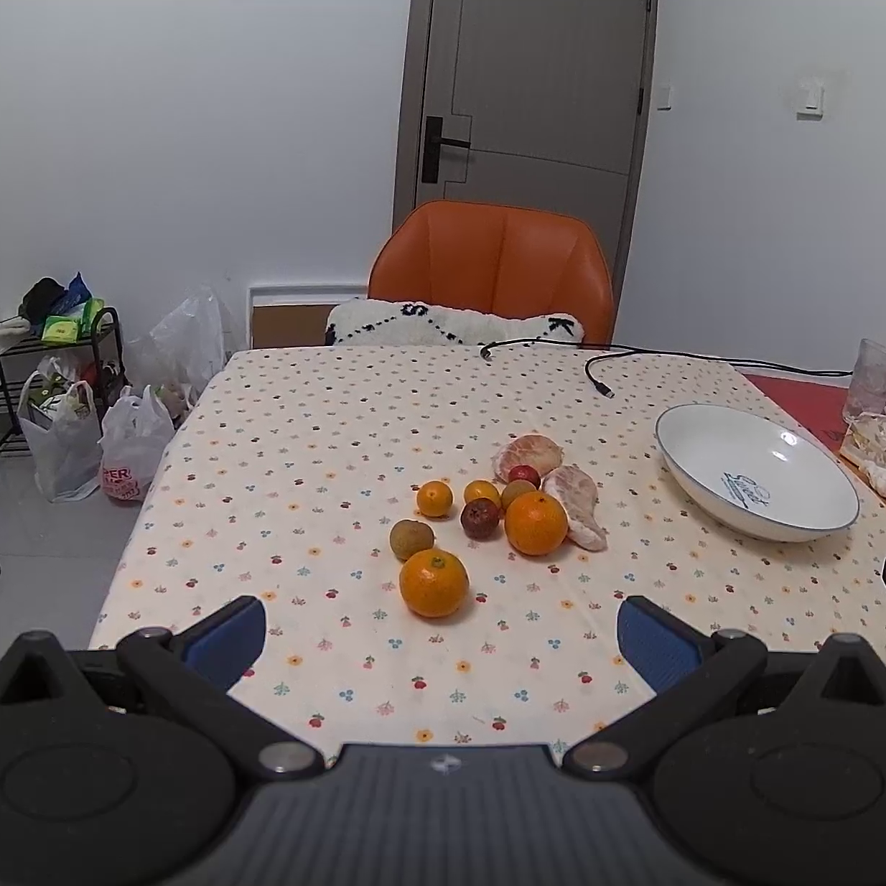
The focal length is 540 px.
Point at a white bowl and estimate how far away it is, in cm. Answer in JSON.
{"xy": [750, 472], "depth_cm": 46.3}
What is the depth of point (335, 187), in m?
1.572
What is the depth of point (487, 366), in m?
0.633
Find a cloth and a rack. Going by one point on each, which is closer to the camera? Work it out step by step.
Cloth: pixel (360, 319), depth: about 95.7 cm
Rack: pixel (4, 397), depth: about 158.9 cm
Comparison: 95.7 < 158.9
Closer: cloth
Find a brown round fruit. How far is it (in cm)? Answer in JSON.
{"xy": [483, 514], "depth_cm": 35.6}
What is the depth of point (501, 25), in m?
1.313
